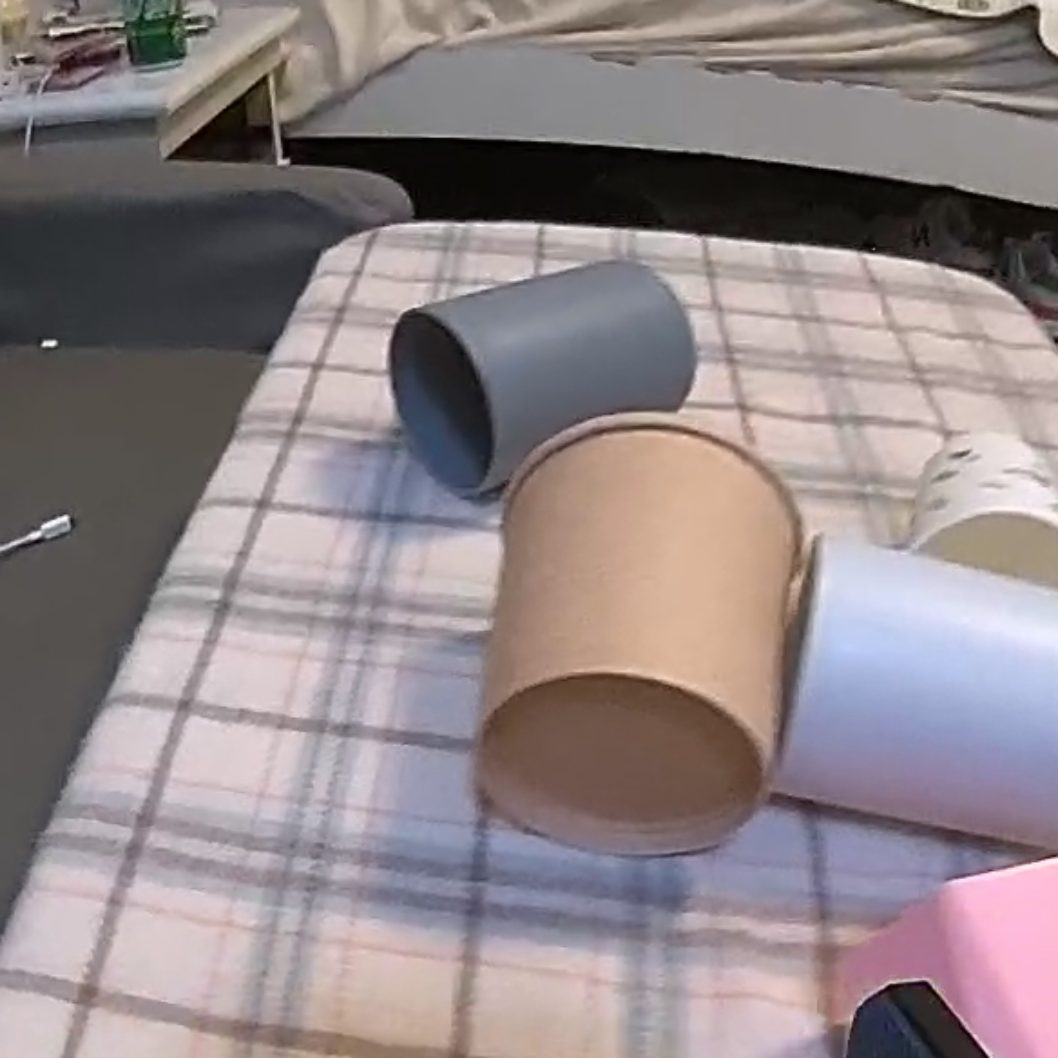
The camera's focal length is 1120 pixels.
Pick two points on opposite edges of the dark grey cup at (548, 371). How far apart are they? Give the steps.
True size ≈ 11.7 cm
Endpoints: (399, 417), (690, 329)
Size in pixels = √((690 - 399)² + (417 - 329)²) = 304 px
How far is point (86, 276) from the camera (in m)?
0.916
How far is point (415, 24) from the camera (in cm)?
140.4
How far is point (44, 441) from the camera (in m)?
0.828
